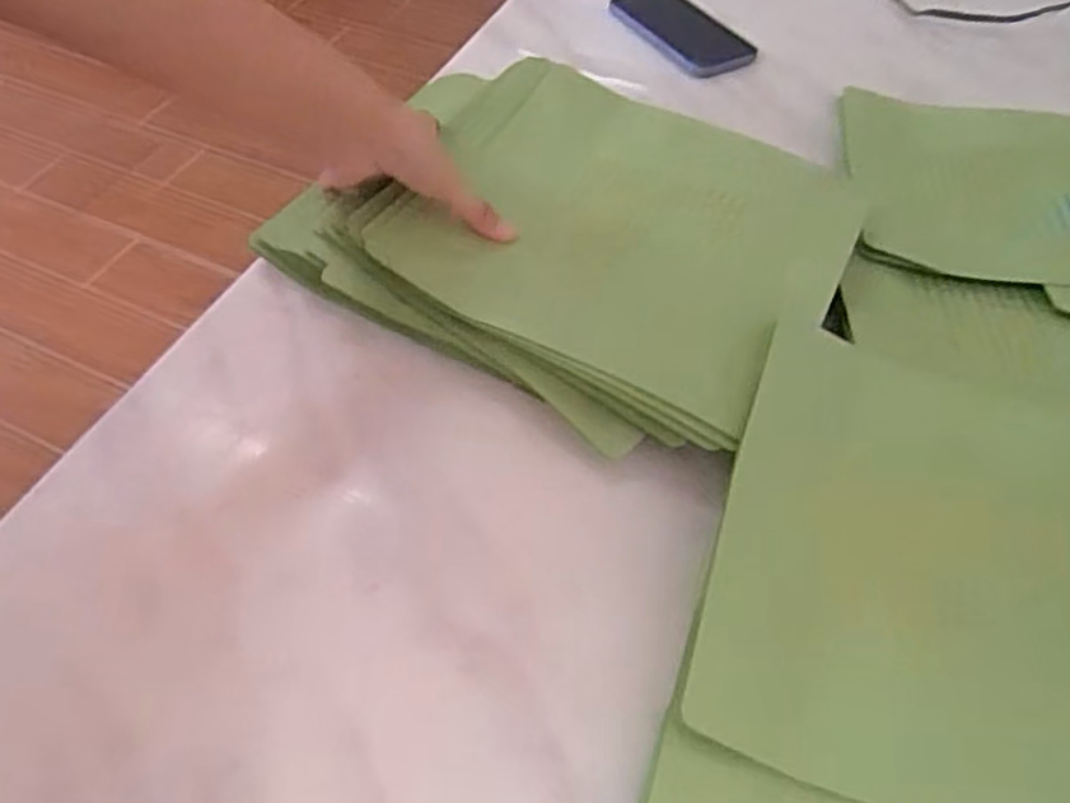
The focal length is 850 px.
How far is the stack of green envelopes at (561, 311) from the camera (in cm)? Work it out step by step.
Edge pixels: (289, 205), (735, 453)
Real span ~ 33.4 cm
Span in the image = sqrt((735 - 289)**2 + (453 - 205)**2) = 510 px
Distance from the camera = focal length * real span / span in the image = 850 * 33.4 / 510 = 55.7 cm
